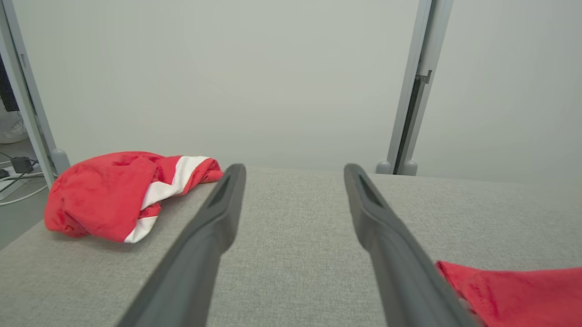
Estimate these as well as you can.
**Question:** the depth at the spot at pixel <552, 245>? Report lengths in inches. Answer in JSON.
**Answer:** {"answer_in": 10.5}

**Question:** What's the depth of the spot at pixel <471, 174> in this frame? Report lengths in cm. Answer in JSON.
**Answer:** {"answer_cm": 75.9}

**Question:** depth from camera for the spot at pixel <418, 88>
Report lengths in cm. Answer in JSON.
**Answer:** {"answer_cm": 68.5}

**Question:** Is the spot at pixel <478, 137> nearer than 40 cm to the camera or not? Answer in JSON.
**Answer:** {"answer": false}

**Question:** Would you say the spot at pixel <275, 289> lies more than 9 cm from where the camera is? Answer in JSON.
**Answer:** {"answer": true}

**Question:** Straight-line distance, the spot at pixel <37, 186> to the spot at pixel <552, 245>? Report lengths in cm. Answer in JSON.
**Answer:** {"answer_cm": 152.4}

